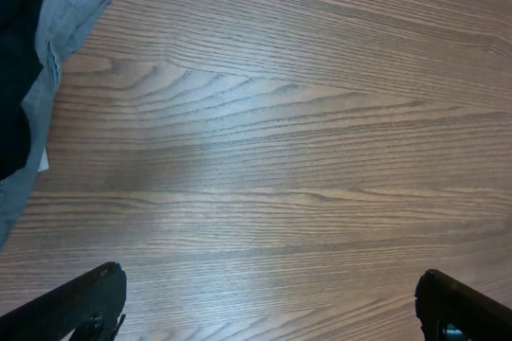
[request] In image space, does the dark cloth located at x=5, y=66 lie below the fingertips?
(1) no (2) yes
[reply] 1
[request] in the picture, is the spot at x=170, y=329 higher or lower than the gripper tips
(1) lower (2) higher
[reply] 1
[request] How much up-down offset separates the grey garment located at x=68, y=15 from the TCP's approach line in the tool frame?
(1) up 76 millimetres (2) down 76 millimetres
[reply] 1
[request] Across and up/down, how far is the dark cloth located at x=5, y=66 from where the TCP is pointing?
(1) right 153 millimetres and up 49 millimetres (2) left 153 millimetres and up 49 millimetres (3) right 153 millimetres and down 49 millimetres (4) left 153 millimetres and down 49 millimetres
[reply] 2
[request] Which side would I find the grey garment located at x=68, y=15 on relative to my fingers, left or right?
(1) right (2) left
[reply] 2
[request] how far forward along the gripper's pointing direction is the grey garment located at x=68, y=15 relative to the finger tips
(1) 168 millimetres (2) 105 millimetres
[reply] 1
